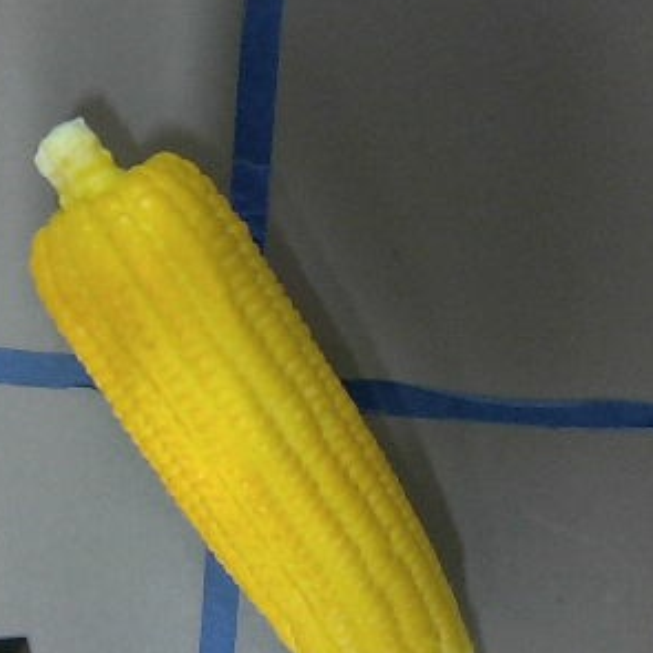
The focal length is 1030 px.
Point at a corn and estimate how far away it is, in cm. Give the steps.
Pixel: (160, 293)
Edge pixels: (185, 510), (349, 401)
Span in pixels = sqrt((349 - 185)^2 + (510 - 401)^2) = 197 px
True span: about 4.7 cm
Distance from the camera = focal length * true span / span in pixels = 1030 * 4.7 / 197 = 24.6 cm
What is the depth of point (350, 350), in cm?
27.7
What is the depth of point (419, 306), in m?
0.275
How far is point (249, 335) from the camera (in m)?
0.230
